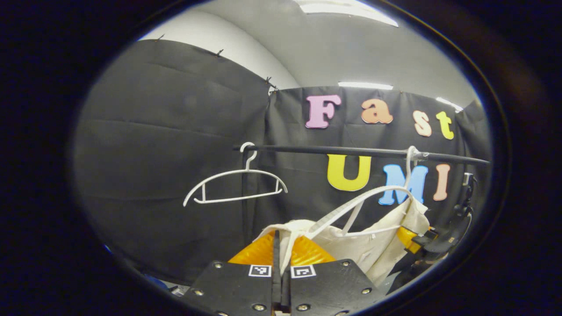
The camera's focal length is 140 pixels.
distance from camera to pixel 291,249: 10.0cm
pixel 181,228 distance from lens: 60.0cm
pixel 380,155 depth: 25.1cm
more remote of pixel 199,230 and pixel 318,73: pixel 318,73
